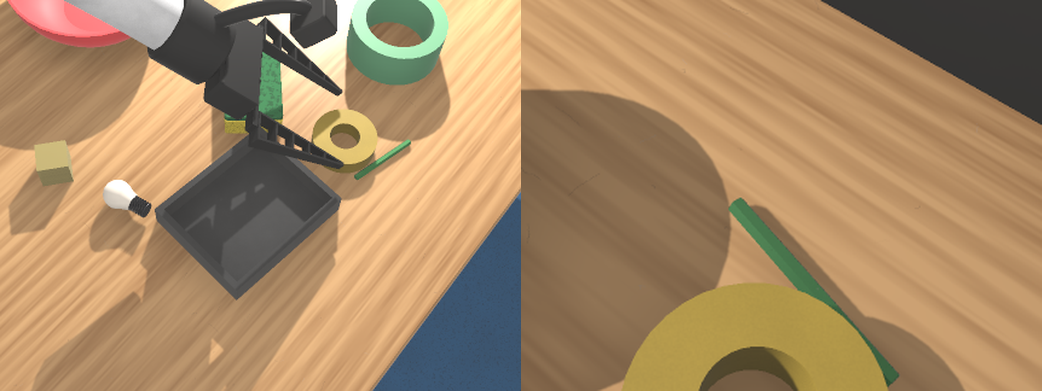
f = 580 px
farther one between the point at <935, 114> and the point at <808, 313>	point at <935, 114>
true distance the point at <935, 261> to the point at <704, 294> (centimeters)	8.5
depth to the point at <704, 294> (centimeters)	16.3
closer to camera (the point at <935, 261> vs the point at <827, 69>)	point at <935, 261>
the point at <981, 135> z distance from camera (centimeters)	24.1
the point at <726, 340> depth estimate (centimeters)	15.6
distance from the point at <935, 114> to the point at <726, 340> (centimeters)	14.0
